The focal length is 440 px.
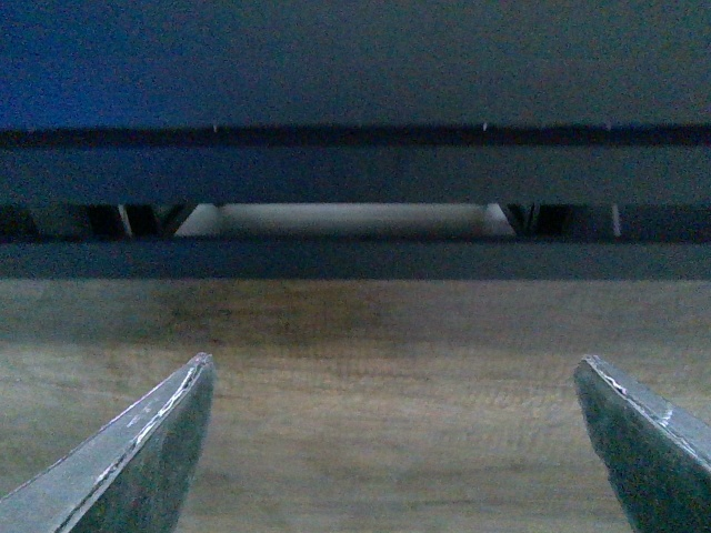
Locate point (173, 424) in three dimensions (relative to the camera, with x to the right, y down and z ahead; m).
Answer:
(-0.033, 0.028, 0.080)

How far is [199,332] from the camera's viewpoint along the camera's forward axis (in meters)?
0.25

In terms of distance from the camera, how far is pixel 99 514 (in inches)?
2.45

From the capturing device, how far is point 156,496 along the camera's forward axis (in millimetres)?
77

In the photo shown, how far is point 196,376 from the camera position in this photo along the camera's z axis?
0.09 meters

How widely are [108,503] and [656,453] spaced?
90 mm

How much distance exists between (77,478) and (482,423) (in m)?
0.26

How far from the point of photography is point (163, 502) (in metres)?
0.08

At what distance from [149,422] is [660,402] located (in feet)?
0.30

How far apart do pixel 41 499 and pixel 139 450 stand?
0.54 inches

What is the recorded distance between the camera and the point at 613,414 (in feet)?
0.28

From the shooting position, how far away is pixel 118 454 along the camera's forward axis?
0.07 m

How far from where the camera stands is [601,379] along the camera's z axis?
0.09 metres

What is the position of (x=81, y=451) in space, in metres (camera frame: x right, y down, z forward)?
(-0.043, 0.028, 0.068)

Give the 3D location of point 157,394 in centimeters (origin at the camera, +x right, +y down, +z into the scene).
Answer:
(-3.7, 2.3, 8.2)

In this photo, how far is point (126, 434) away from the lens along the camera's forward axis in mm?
72
